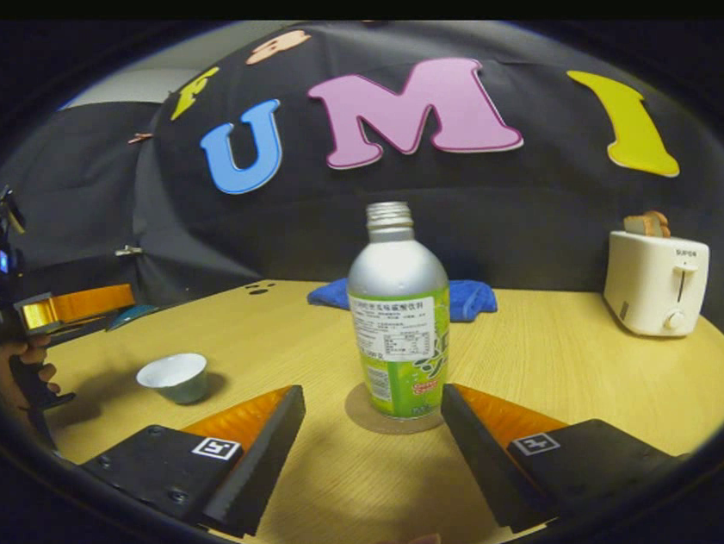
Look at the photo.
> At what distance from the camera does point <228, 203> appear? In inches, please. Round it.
~25 in
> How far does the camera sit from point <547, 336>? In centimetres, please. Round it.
~25 cm
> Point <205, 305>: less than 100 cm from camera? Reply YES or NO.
YES
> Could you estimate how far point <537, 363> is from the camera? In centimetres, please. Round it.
~21 cm
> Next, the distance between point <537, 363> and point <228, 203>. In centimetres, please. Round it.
~77 cm
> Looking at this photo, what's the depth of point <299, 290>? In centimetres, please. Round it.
~59 cm
